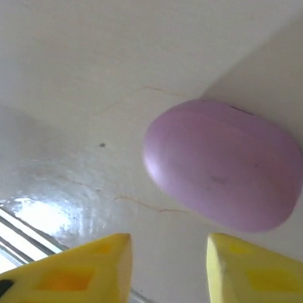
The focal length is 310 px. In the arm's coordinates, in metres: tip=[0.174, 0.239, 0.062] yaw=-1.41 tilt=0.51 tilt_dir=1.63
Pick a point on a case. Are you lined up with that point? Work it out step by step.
Case: at (223, 165)
Where the gripper would land: (204, 203)
Offset right in the image: about 0.006 m
Offset up in the image: about 0.018 m
Image right, in the arm's axes = (cos(yaw), sin(yaw)) = (cos(-1.41), sin(-1.41)) = (0.160, -0.987)
Image up, in the arm's axes = (-sin(yaw), cos(yaw)) = (0.987, 0.160)
Move = offset right * image right + offset up * image up = 0.006 * (0.160, -0.987) + 0.018 * (0.987, 0.160) = (0.019, -0.003) m
Goal = tip + move = (0.174, 0.239) + (0.019, -0.003) = (0.193, 0.236) m
Length of the move = sqrt(0.019^2 + (-0.003)^2) = 0.019 m
Lined up (within 0.02 m)? 0.019 < 0.02, so yes
